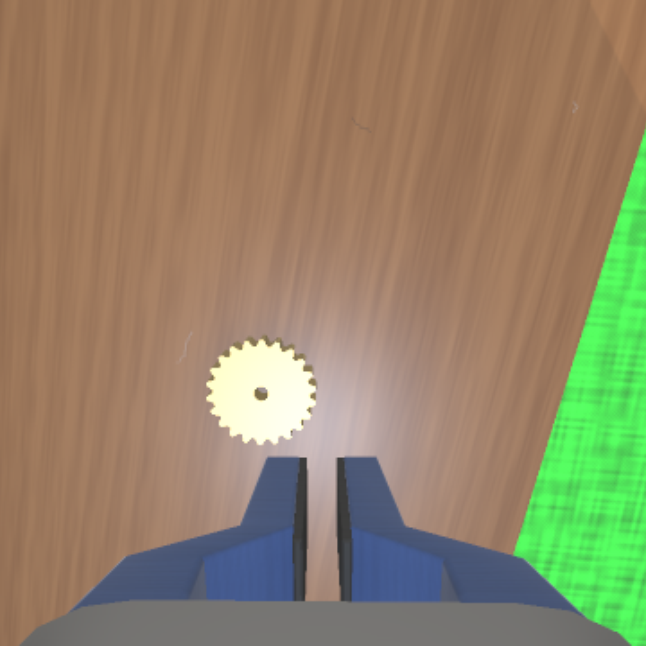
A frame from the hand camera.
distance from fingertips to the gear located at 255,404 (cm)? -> 6.9 cm.
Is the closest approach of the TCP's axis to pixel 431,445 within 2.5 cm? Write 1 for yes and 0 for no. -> 0
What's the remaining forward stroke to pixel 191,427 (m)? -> 0.073 m.
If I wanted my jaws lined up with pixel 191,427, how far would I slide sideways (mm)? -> Left 51 mm.
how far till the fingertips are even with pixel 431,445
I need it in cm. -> 7.2 cm.
